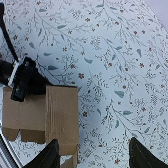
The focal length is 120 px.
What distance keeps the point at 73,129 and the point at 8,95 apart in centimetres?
22.5

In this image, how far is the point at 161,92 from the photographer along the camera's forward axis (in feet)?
1.142

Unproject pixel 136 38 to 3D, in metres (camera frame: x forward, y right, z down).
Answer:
(0.373, 0.186, -0.163)

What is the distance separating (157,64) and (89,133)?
1.073 feet

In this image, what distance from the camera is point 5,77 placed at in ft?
0.758

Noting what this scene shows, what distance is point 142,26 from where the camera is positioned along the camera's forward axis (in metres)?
0.387

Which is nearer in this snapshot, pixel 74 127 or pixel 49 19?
pixel 74 127

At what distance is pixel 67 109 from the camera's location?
207 millimetres

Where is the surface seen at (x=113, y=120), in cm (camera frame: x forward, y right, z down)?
(31.9, 8.3, 10.2)

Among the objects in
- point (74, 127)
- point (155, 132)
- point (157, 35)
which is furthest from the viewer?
point (157, 35)

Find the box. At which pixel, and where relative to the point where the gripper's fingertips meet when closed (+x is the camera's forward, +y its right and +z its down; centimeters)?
(61, 116), offset (10.6, -4.7, 0.3)

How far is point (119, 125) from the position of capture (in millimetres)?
318

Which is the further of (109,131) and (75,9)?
(75,9)

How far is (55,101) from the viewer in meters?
0.204

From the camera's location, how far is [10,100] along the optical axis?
293 mm

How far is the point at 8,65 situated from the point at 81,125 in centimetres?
23.9

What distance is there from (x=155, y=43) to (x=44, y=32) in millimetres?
400

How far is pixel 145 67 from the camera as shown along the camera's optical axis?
35.6cm
